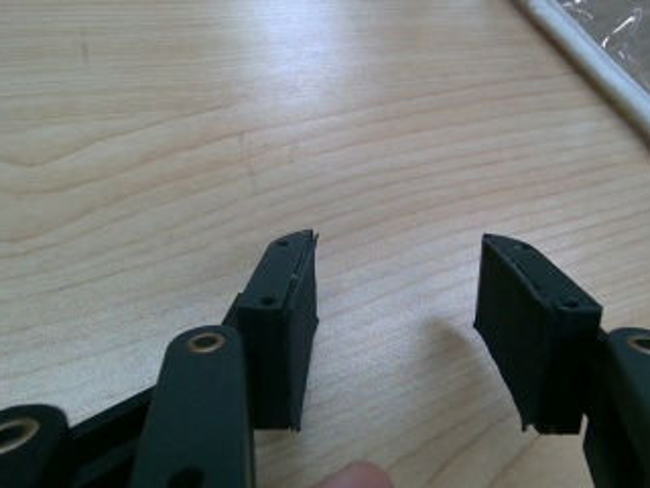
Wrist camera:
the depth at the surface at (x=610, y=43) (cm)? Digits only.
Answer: 19
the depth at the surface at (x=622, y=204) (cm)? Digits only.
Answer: 14
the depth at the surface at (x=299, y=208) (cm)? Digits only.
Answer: 13
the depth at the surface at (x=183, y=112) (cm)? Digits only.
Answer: 14
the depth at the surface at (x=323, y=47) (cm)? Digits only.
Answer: 17
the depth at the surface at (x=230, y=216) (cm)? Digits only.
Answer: 12
